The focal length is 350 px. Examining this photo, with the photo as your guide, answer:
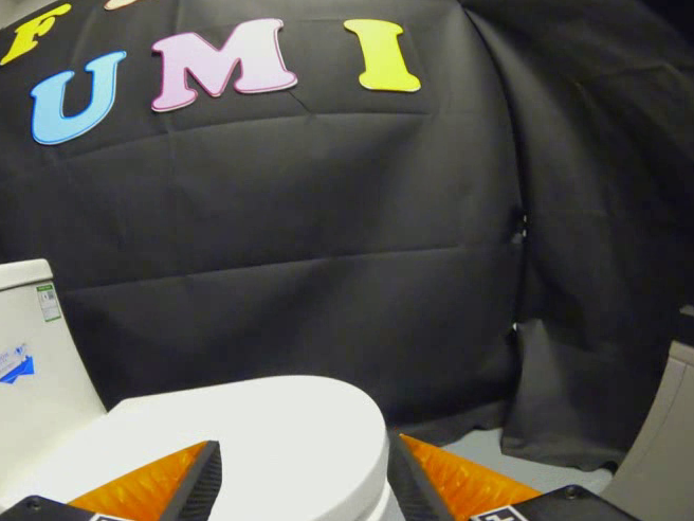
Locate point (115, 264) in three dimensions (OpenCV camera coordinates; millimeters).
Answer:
(-537, -5, 686)

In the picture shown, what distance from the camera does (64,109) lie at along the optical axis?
2.083 feet

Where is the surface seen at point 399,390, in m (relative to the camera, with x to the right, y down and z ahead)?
(0.144, 0.378, 0.834)

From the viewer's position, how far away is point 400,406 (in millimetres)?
837

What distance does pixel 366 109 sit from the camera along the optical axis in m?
0.78

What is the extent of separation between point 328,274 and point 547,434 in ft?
2.55

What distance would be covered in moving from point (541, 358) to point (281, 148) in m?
0.90

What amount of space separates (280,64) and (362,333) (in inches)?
31.45

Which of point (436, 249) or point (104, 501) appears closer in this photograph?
point (104, 501)

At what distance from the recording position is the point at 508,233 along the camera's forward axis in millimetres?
863

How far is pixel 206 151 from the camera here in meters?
0.72

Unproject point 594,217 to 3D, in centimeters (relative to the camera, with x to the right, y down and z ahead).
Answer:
(59.8, -13.8, 67.5)

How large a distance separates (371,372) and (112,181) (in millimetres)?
838

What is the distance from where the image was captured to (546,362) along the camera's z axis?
0.79 metres

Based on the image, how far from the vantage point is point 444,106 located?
814 mm

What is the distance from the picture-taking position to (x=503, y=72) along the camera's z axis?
787mm

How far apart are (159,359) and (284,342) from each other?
0.31 m

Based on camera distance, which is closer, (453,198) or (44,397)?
(44,397)

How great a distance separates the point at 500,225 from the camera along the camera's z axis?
854 millimetres

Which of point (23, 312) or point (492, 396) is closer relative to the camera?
point (23, 312)

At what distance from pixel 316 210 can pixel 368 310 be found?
29.2 cm

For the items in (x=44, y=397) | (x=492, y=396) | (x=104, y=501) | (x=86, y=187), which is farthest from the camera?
(x=492, y=396)

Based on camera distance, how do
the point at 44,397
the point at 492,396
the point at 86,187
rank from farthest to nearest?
the point at 492,396 > the point at 86,187 > the point at 44,397
